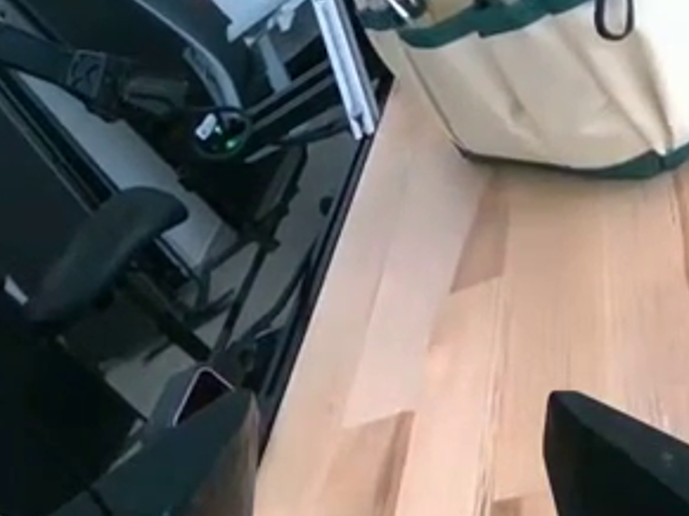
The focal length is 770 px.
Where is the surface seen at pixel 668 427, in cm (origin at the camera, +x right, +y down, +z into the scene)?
(10.9, 5.7, 25.5)

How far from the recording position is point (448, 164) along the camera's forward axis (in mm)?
500

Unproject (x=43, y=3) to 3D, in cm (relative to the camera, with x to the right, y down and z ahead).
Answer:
(-101.4, -85.6, 260.1)

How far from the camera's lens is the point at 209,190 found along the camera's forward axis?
324.5cm

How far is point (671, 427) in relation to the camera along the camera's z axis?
10.03 inches

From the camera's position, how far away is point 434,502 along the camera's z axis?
297 millimetres

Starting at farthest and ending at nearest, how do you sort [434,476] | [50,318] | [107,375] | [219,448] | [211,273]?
1. [211,273]
2. [107,375]
3. [50,318]
4. [434,476]
5. [219,448]

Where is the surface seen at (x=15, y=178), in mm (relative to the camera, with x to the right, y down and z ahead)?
(-1221, -292, 2839)

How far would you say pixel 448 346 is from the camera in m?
0.362

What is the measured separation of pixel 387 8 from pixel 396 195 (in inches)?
6.27

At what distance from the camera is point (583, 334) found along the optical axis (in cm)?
31.2

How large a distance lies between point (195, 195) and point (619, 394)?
3038 millimetres

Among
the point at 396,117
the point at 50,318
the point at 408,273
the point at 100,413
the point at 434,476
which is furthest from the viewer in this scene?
the point at 100,413

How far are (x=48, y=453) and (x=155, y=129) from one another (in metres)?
1.753

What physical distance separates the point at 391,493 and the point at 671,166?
195 millimetres

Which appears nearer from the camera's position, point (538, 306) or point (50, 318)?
point (538, 306)

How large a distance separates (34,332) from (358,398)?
1.519 metres

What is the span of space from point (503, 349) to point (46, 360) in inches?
89.40

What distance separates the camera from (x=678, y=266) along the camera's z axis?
1.004 ft

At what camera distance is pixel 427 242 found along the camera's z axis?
0.445m

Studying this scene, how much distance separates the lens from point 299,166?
3506 millimetres

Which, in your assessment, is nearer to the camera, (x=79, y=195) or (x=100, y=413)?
(x=100, y=413)

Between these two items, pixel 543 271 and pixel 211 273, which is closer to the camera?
pixel 543 271
